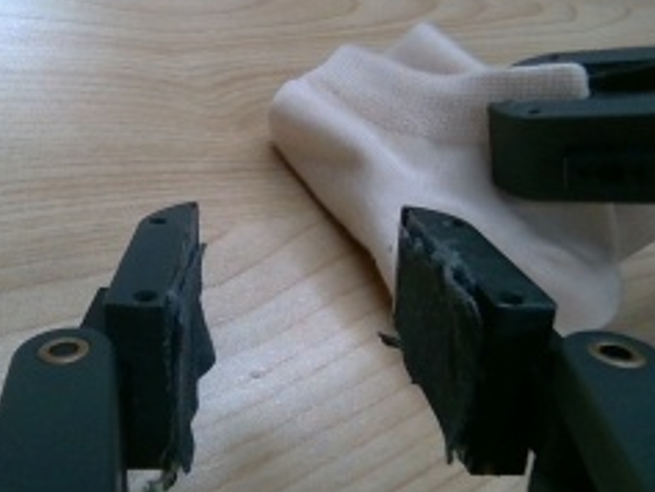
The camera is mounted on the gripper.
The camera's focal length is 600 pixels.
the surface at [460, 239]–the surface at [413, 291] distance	12 mm
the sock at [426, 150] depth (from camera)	154 mm
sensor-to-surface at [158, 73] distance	163 mm
